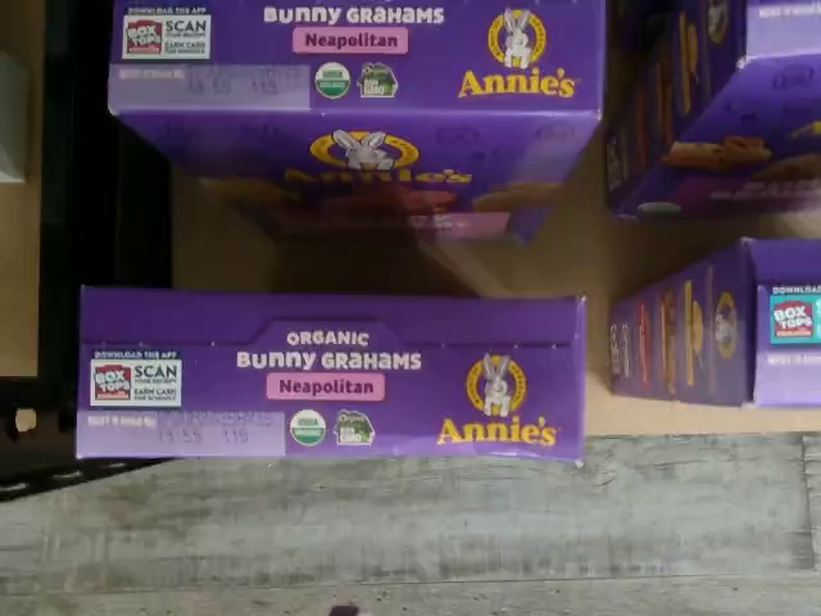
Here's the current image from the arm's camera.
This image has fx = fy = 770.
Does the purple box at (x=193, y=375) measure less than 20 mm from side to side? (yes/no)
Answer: No
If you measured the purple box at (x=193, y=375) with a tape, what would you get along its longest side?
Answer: About 135 mm
